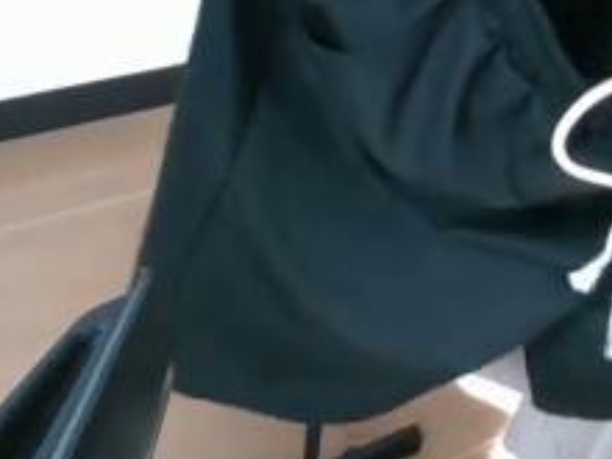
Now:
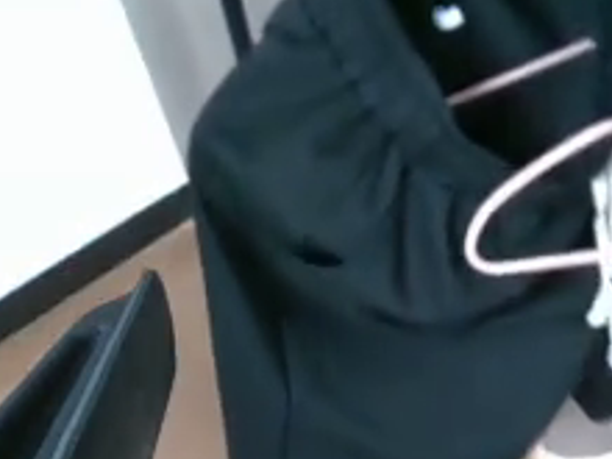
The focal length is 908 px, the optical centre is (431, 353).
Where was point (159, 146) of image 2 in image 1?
hidden
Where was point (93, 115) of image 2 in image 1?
out of view
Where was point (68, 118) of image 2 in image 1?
out of view
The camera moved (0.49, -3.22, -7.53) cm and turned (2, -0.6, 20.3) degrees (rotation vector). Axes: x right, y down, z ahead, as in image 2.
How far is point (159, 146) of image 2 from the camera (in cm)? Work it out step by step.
Same point in image 1: hidden, so can't triangulate
Estimated depth ≈ 209.7 cm
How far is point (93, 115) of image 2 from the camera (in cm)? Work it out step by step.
Same point in image 1: out of view, so can't triangulate
Estimated depth ≈ 194.9 cm
